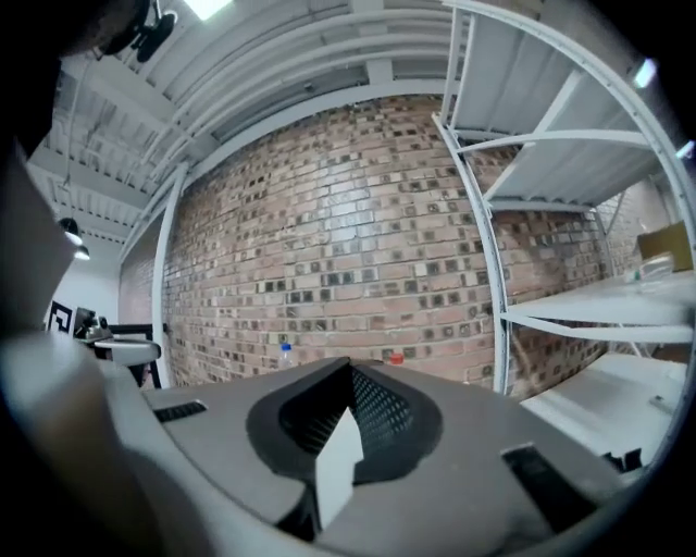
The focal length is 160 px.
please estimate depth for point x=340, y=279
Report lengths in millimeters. 661 millimeters
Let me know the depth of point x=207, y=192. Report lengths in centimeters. 105.7 centimeters
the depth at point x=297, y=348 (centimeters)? 66.6 centimeters
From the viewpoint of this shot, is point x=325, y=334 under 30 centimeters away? no
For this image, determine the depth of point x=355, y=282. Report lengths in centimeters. 64.5 centimeters
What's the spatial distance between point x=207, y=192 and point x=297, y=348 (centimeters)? 148.1 centimeters
